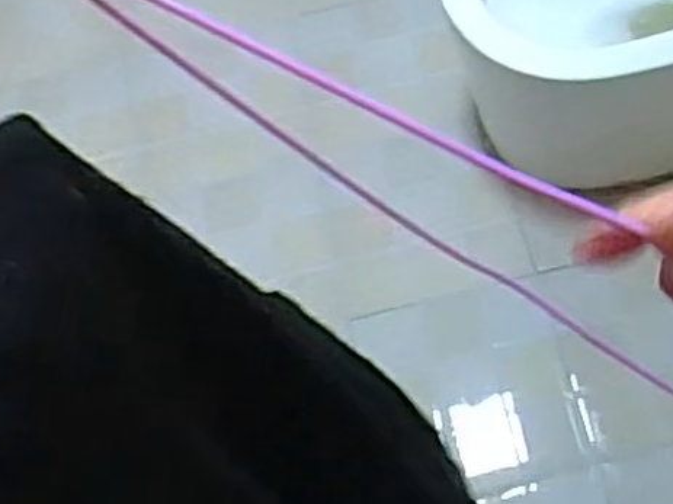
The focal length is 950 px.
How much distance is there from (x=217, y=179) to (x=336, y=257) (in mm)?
270

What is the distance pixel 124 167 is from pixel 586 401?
0.936 meters

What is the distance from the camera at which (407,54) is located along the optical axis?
180.6cm

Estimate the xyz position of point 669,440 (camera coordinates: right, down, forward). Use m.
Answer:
(0.474, 0.271, 1.336)

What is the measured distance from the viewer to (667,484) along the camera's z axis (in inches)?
52.58

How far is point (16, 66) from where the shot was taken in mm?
1871

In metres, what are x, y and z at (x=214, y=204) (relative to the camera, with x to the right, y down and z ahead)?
(-0.213, -0.088, 1.740)

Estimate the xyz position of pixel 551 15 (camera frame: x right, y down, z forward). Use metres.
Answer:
(0.311, -0.344, 1.336)

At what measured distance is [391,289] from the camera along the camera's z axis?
162.4 cm

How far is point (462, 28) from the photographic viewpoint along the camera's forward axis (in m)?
1.276

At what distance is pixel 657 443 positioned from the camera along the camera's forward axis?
1354 millimetres

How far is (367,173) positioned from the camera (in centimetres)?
155.7

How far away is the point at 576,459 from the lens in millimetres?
1465

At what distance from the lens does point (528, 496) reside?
5.002 ft

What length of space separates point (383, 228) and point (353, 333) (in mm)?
198
